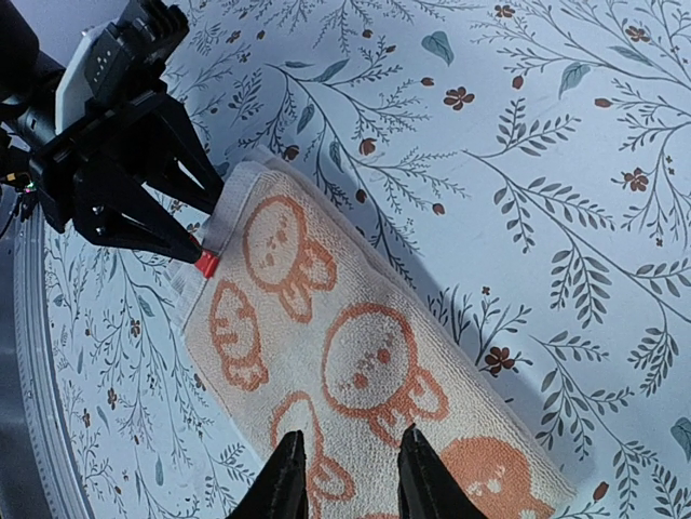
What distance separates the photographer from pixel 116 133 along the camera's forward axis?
16.2cm

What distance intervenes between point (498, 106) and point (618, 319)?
12.6 centimetres

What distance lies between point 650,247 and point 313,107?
0.706 feet

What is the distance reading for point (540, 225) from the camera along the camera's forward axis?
15.9cm

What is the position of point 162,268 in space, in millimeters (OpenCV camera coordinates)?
(-142, 9, 259)

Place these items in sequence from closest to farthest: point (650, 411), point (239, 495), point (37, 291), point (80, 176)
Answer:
point (650, 411), point (80, 176), point (239, 495), point (37, 291)

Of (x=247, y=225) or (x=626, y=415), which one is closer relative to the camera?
(x=626, y=415)

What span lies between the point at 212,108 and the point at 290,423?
9.86 inches

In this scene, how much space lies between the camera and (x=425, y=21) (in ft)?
0.696

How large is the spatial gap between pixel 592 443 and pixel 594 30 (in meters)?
0.231

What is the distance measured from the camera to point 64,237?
362 mm

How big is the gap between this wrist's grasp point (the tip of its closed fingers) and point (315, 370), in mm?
76

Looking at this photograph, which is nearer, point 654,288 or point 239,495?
point 654,288

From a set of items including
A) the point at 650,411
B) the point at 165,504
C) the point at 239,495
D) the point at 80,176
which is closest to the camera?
the point at 650,411

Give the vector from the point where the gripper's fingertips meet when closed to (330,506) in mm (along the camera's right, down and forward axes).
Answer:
(-9, 67, 55)

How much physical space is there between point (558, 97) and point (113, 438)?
0.412 metres

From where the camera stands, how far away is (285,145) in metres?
0.234

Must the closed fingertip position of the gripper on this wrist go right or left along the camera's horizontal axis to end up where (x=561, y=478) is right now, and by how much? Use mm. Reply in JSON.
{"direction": "right", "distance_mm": 88}

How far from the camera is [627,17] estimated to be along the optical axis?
0.502 ft

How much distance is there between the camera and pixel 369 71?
0.220 m

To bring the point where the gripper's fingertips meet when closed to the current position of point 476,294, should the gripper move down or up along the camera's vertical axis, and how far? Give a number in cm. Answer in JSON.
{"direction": "up", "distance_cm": 3.5}

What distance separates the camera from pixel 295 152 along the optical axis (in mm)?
229

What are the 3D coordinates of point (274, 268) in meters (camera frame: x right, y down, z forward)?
(-0.037, 0.006, 0.187)

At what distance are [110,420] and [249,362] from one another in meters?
0.191

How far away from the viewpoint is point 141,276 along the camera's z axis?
0.270 metres

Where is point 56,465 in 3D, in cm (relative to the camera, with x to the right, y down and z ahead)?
(-34.4, 24.6, 29.1)

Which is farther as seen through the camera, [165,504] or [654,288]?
[165,504]
